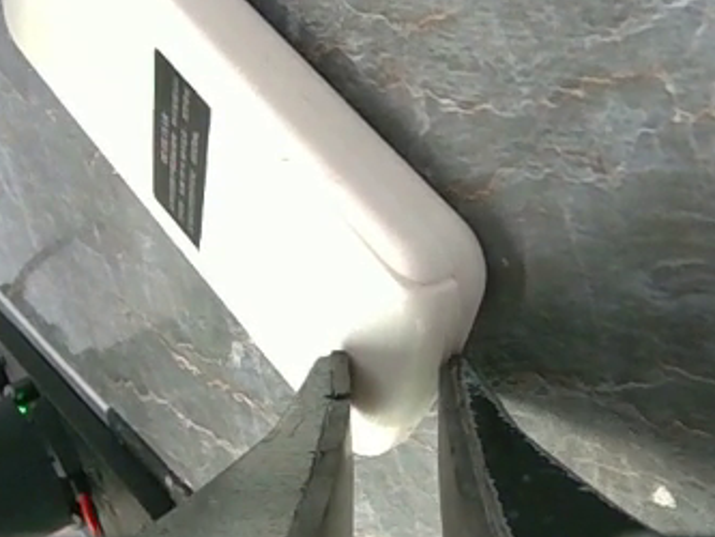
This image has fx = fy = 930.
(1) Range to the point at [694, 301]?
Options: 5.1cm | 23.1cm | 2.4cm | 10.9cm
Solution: 10.9cm
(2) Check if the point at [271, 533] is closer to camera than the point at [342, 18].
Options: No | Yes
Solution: Yes
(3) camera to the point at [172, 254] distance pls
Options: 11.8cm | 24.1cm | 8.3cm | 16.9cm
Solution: 24.1cm
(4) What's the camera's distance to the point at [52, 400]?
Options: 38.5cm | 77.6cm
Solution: 38.5cm
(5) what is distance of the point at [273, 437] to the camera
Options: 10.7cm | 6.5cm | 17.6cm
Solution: 10.7cm
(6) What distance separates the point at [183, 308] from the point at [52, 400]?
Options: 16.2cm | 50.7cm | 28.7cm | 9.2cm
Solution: 16.2cm
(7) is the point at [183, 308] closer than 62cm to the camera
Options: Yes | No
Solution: Yes
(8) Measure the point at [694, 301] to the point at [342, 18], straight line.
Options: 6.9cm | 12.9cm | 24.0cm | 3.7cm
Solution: 6.9cm
